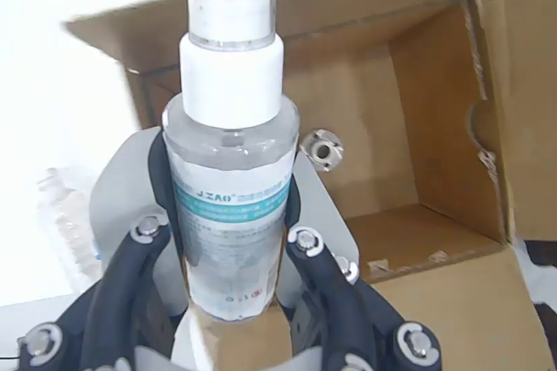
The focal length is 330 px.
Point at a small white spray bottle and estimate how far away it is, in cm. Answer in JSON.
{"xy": [231, 129], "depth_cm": 9.4}
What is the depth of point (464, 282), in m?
0.287
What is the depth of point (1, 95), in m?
0.453
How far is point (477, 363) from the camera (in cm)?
27.3
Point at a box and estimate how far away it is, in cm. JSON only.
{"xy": [533, 109], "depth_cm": 25.7}
